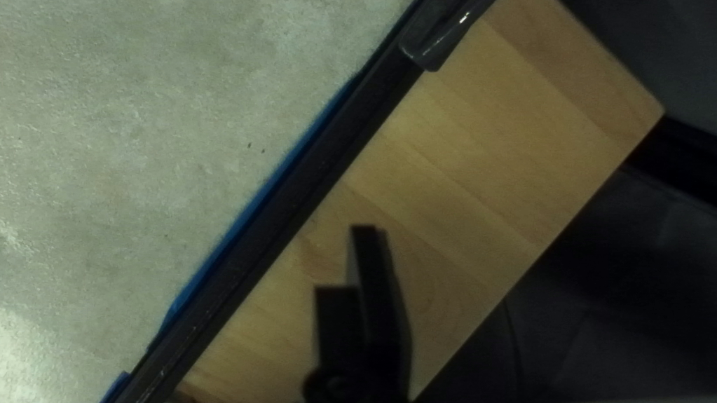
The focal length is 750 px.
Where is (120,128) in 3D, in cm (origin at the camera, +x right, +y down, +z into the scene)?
(-11.3, -3.4, 34.5)

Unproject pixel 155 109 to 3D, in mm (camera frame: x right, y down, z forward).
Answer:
(-96, -43, 347)

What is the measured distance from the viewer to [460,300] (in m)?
0.434

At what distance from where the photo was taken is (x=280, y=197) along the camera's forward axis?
14.44 inches

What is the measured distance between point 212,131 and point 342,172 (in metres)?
0.066

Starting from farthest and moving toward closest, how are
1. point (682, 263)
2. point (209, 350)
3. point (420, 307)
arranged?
point (682, 263), point (420, 307), point (209, 350)

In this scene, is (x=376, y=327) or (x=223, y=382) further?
(x=223, y=382)

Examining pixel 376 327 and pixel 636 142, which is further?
pixel 636 142

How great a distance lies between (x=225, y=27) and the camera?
34.4cm

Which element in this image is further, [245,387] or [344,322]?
[245,387]

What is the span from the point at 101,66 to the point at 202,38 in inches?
1.88

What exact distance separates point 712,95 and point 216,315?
0.270 metres

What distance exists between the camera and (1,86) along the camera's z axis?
0.323 m

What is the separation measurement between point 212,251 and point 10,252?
99mm

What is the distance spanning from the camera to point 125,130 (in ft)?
1.133

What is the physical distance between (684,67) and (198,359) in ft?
0.950

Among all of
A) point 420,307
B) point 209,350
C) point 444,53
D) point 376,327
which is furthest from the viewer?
point 420,307

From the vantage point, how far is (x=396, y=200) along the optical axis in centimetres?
40.2

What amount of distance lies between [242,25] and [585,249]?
118.8 centimetres

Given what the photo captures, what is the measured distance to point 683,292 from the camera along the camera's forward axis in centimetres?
150.5

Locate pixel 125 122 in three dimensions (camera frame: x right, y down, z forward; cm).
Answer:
(-11.0, -3.7, 34.4)

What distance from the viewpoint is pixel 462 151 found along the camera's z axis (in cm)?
40.4

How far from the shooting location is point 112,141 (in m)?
0.345
